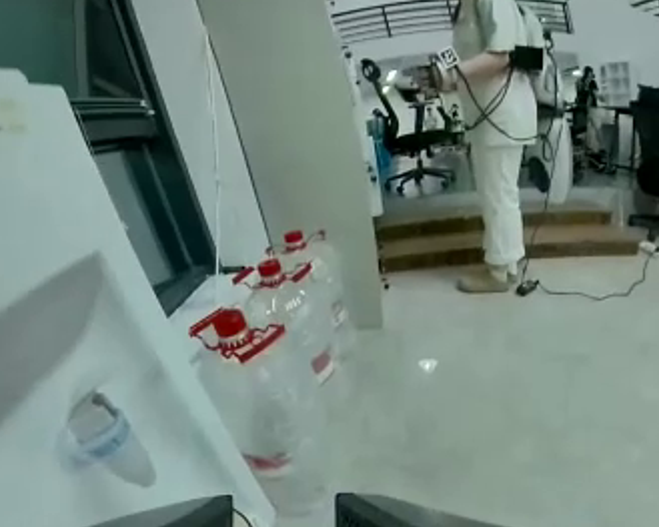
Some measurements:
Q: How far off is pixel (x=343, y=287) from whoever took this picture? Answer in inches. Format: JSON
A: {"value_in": 52.4}
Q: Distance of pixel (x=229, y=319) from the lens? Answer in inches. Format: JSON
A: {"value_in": 22.7}
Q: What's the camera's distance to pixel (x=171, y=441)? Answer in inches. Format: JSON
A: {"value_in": 7.5}
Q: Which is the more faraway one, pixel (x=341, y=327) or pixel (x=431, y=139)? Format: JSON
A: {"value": "pixel (x=431, y=139)"}
